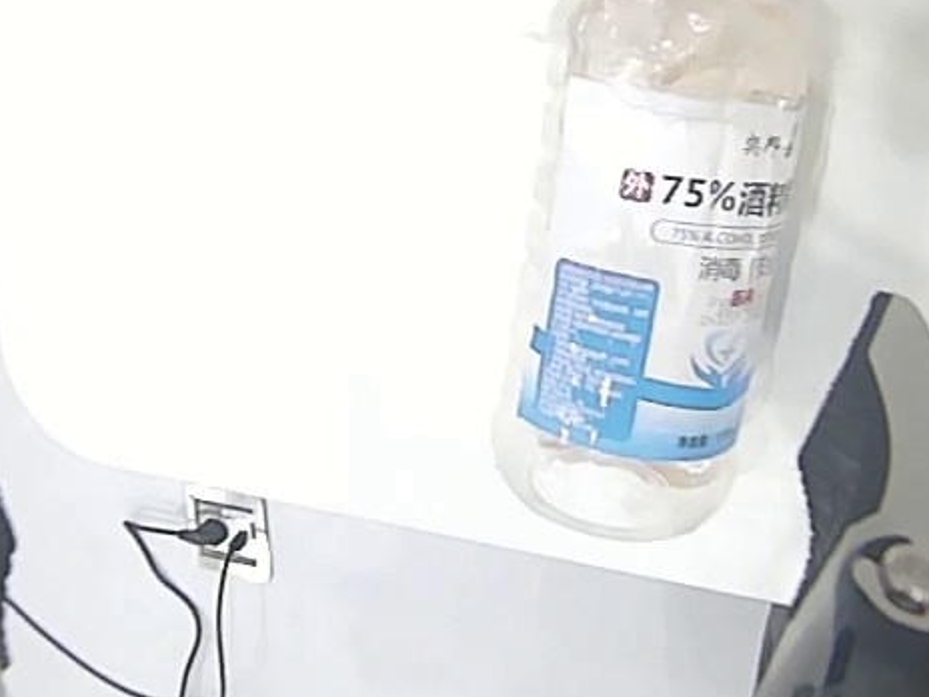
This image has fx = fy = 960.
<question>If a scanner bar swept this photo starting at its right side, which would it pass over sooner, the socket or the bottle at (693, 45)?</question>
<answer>the bottle</answer>
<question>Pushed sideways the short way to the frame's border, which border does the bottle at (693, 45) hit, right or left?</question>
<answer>right</answer>
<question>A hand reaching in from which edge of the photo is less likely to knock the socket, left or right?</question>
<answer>right</answer>
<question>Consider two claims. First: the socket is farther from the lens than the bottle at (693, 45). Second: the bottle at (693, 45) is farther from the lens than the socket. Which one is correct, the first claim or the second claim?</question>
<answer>the first claim</answer>
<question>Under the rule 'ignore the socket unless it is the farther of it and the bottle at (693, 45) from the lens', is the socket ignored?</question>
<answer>no</answer>
